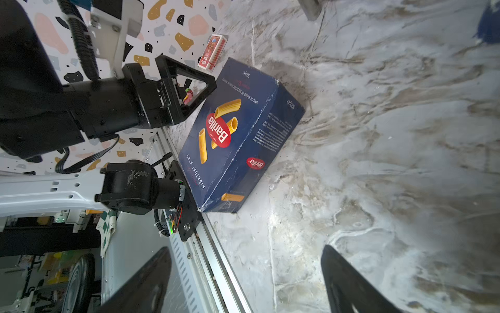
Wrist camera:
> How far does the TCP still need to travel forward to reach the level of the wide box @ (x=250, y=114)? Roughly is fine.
16 cm
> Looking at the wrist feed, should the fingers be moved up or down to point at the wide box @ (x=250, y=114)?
Up
